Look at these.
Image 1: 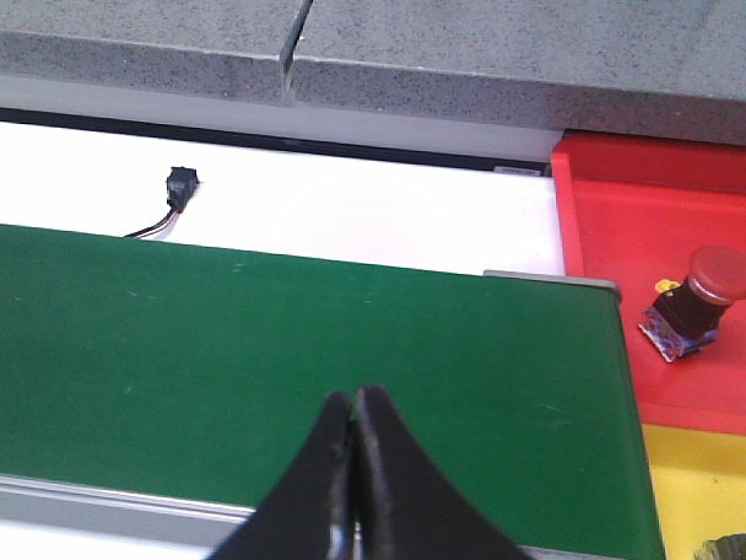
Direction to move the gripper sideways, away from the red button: left.
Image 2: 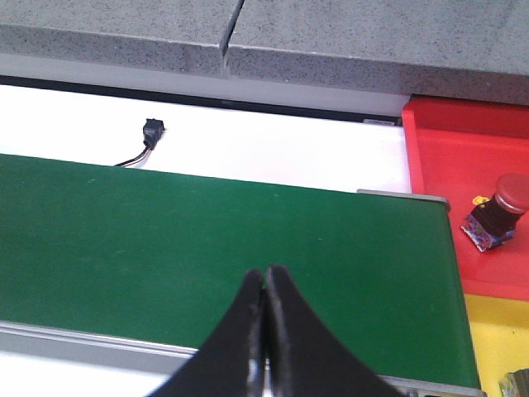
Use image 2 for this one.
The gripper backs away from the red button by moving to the left.
